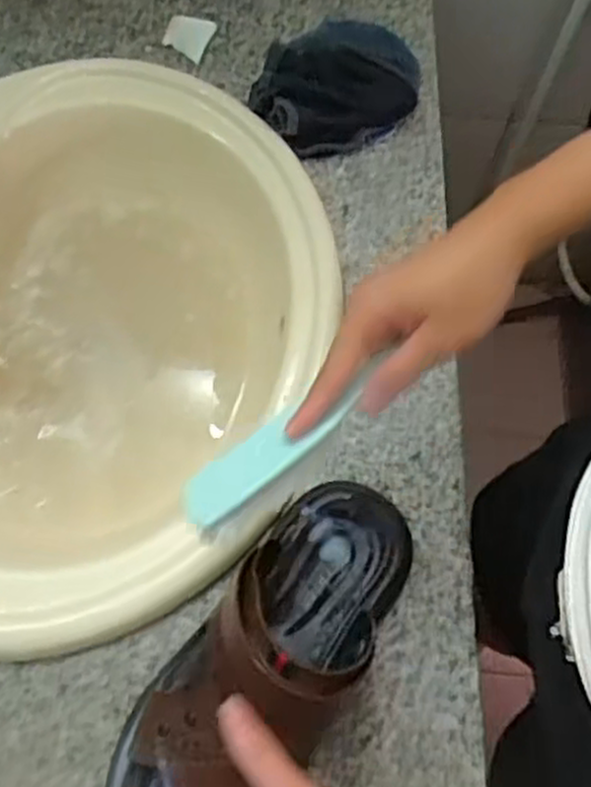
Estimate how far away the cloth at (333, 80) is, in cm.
73.3
